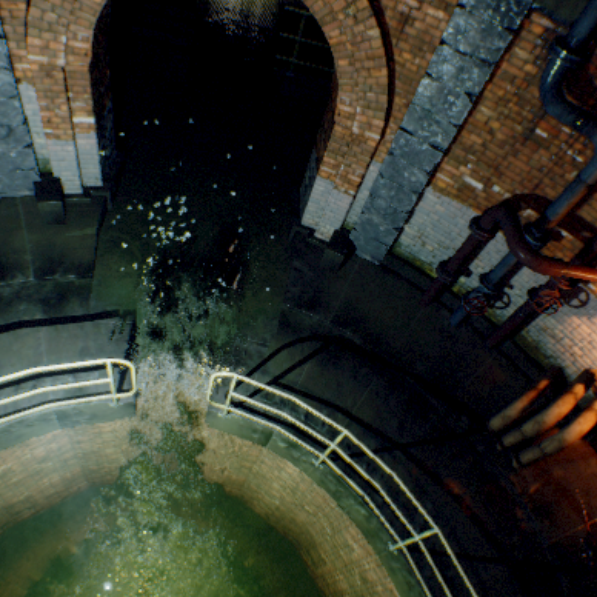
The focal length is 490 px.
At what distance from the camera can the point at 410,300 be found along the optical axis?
26.8 feet

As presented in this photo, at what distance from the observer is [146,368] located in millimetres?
7228

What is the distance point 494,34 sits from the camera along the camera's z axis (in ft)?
17.2

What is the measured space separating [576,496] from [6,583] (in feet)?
40.6

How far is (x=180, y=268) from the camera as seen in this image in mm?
8140

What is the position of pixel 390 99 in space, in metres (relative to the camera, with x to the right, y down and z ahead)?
(1.19, -2.57, 6.38)

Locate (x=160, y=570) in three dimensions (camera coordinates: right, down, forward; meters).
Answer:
(-4.15, 8.22, 14.88)

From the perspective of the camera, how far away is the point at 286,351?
748cm

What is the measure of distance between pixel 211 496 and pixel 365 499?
596 centimetres

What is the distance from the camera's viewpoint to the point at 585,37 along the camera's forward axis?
15.4 feet

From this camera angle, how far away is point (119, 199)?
8421mm

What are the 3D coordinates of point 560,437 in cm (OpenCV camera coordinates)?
(343, 182, 632)

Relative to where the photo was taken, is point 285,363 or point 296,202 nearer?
point 285,363

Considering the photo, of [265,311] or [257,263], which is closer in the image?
[265,311]

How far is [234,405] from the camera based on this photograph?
6.83m

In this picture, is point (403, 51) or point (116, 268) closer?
point (403, 51)

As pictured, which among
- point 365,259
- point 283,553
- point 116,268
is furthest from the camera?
point 283,553

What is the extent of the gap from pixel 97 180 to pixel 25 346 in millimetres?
2821

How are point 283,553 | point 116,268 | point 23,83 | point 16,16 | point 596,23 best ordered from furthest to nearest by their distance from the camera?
point 283,553, point 116,268, point 23,83, point 16,16, point 596,23

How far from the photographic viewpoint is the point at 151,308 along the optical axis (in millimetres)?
7594

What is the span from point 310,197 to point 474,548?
5.65 m

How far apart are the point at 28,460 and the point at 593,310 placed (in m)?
8.63

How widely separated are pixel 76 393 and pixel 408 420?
15.2 ft
